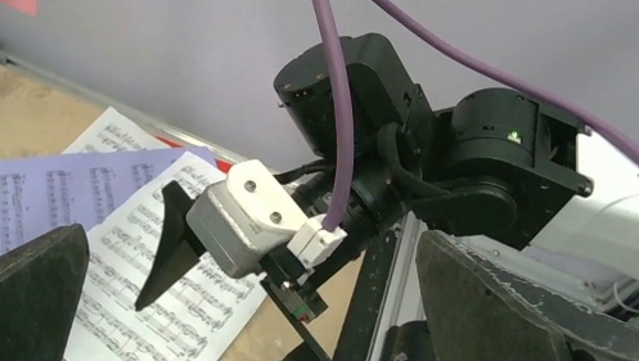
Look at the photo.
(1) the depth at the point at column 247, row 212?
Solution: 25 centimetres.
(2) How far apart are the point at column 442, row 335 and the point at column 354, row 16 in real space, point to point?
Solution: 54 centimetres.
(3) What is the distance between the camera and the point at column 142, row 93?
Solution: 81 centimetres.
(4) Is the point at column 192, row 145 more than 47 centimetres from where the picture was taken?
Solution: Yes.
